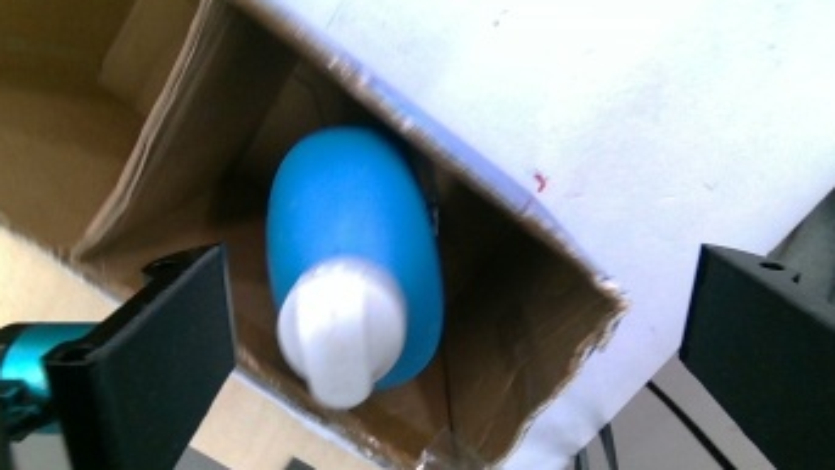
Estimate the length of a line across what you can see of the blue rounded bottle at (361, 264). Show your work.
Physical span ≈ 5.1 cm
Edges: (272, 278), (436, 253)
Apparent span = sqrt((436 - 272)^2 + (278 - 253)^2) = 166 px
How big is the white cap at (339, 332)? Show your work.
Physical span ≈ 3.5 cm
Edges: (298, 374), (392, 279)
Apparent span = sqrt((392 - 298)^2 + (374 - 279)^2) = 134 px
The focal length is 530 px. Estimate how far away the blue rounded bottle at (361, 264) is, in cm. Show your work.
Distance from the camera = focal length * physical span / apparent span = 530 * 5.1 / 166 = 16.3 cm
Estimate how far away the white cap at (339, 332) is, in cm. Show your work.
Distance from the camera = focal length * physical span / apparent span = 530 * 3.5 / 134 = 13.8 cm
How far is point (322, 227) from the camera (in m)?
0.15
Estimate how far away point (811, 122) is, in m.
0.30
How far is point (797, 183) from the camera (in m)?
0.32
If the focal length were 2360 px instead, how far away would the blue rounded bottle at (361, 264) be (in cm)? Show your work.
Distance from the camera = focal length * physical span / apparent span = 2360 * 5.1 / 166 = 72.5 cm
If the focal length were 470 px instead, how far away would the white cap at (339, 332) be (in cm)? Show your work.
Distance from the camera = focal length * physical span / apparent span = 470 * 3.5 / 134 = 12.3 cm
